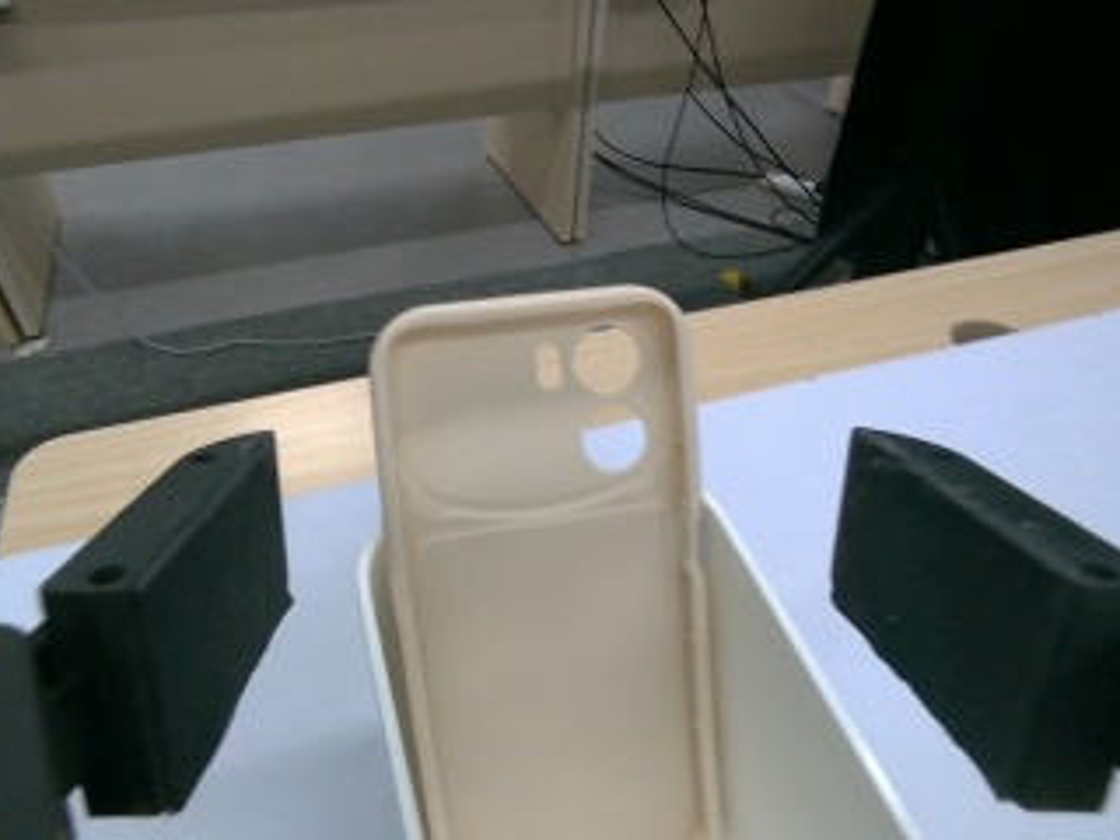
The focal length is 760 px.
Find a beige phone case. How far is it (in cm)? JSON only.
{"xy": [540, 530], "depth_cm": 20.5}
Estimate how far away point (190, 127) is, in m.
1.409
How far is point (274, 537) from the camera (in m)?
0.096
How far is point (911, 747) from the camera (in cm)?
25.7
